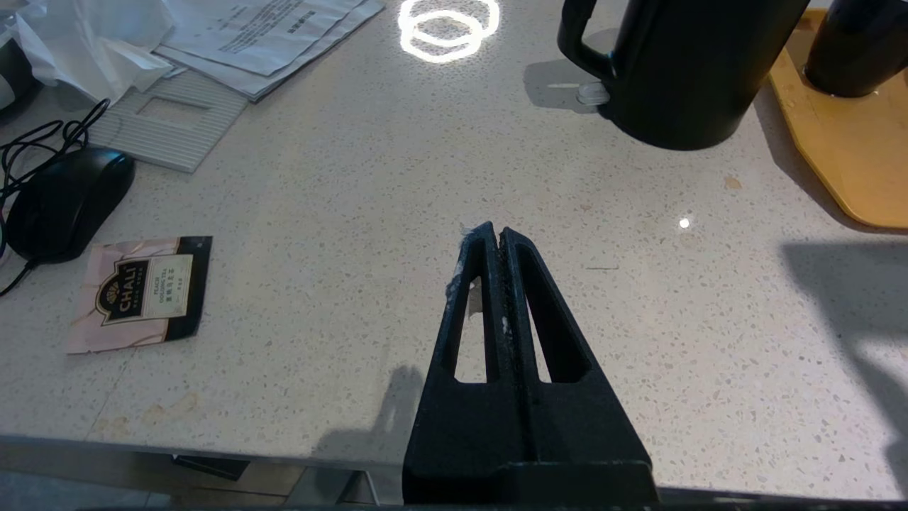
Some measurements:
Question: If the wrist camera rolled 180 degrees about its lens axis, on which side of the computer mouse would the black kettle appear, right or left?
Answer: Left

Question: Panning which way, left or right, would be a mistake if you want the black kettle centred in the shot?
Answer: Left

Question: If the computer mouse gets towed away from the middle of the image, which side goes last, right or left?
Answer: Right

